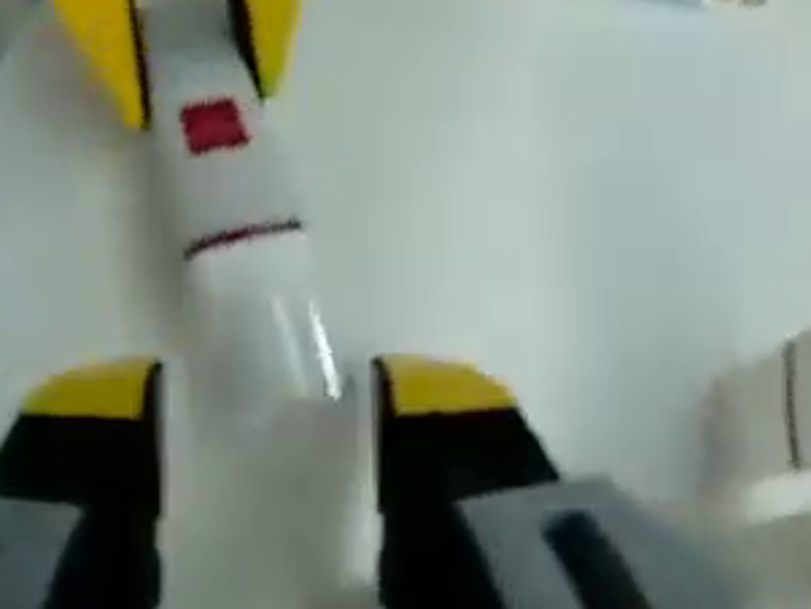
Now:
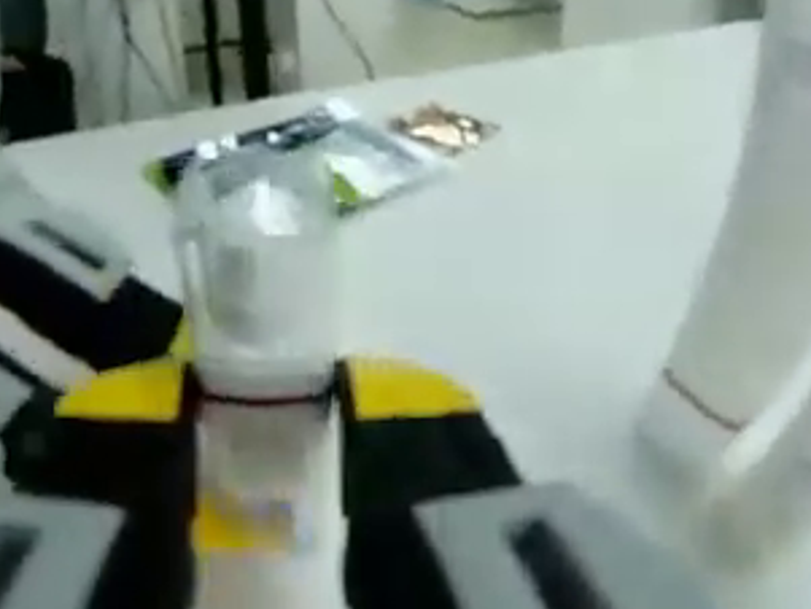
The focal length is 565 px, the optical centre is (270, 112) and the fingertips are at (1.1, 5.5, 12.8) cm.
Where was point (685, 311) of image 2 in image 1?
out of view
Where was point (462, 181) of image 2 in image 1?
[710, 24]
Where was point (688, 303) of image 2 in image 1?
out of view
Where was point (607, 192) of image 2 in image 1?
out of view
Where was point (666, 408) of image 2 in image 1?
[762, 389]
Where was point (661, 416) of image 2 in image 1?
[754, 389]
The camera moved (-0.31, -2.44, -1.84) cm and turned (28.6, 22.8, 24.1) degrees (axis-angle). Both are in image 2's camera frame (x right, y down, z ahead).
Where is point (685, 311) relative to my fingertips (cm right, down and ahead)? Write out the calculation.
In image 1: out of view, so can't triangulate
Estimated depth ≈ 19.7 cm
Right of the camera ≈ 19.2 cm
Down from the camera ≈ 9.2 cm
From the fingertips = (right, down, depth) − fingertips = (19.2, 9.2, 19.7) − (1.1, 5.5, 12.8) = (18.1, 3.7, 6.9) cm
Between the fingers? no
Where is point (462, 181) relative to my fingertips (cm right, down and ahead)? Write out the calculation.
In image 1: (710, 24)
Lens distortion: too large to triangulate
Estimated depth ≈ 32.3 cm
Right of the camera ≈ 11.5 cm
Down from the camera ≈ 4.2 cm
From the fingertips = (right, down, depth) − fingertips = (11.5, 4.2, 32.3) − (1.1, 5.5, 12.8) = (10.4, -1.3, 19.5) cm
Between the fingers? no
